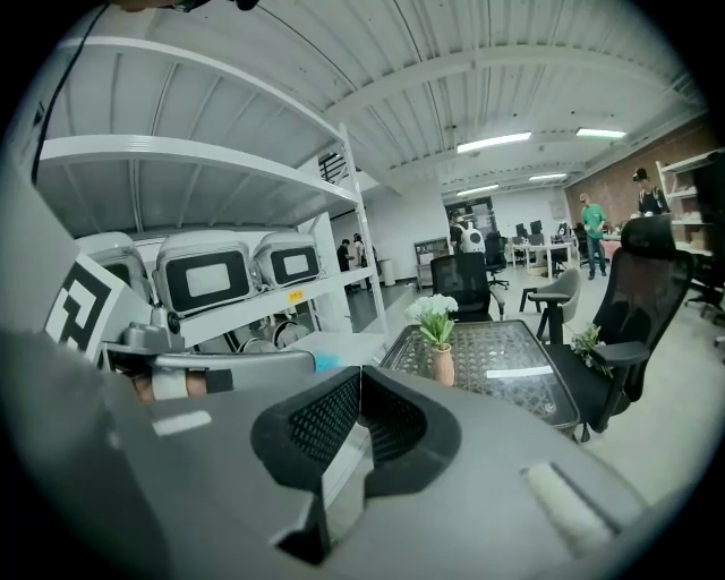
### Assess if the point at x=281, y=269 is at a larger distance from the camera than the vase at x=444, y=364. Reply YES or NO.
YES.

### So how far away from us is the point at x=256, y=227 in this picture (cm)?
The depth is 93.4 centimetres.

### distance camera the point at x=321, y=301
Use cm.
The depth is 129.5 centimetres.

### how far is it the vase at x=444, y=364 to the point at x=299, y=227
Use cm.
I get 126.4 centimetres.

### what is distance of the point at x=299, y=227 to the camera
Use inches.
I'd estimate 48.6 inches.

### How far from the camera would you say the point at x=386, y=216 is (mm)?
Estimated at 4499 millimetres.

